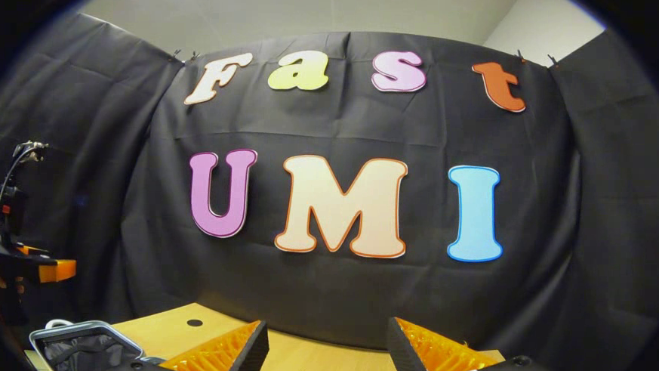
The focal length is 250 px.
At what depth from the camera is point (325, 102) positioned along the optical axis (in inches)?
31.42

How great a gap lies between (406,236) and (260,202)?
0.444 m

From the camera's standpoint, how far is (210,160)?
76.9 cm

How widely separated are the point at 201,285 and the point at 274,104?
30.88 inches

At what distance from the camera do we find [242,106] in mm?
839

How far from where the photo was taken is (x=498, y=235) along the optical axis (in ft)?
1.881

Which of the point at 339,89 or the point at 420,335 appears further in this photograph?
the point at 339,89

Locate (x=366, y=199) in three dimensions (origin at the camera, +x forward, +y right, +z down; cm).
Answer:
(67.4, 10.4, 4.5)

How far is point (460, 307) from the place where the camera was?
54.5cm

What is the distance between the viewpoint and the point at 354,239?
0.650 metres

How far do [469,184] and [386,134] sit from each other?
1.007ft

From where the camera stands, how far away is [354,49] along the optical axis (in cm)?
86.3

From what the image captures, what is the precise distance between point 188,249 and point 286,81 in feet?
2.612

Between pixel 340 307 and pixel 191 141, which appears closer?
pixel 340 307

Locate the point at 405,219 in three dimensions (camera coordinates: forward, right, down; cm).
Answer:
(64.6, 21.4, 10.4)

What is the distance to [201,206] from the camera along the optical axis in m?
0.740

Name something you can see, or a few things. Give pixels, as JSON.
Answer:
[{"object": "suitcase", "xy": [81, 353]}]

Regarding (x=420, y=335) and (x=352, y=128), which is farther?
(x=352, y=128)
